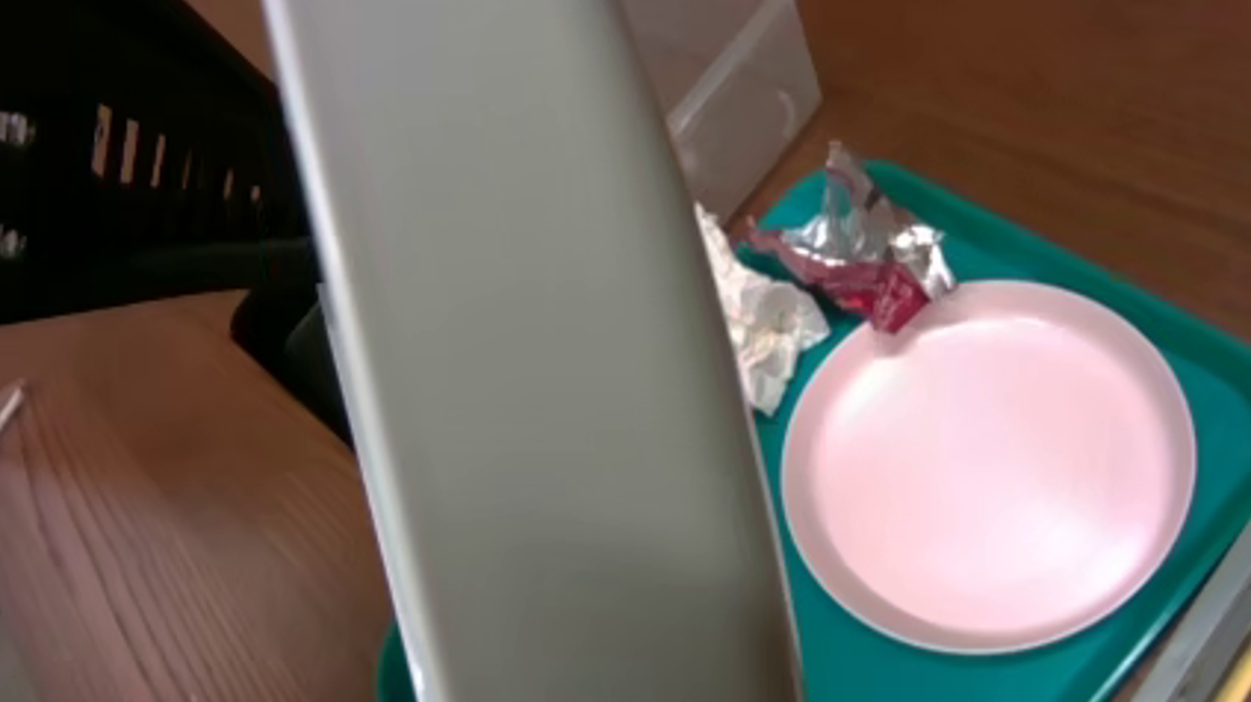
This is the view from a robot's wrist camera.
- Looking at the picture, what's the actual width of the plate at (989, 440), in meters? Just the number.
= 0.187
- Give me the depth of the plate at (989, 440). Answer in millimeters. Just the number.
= 460
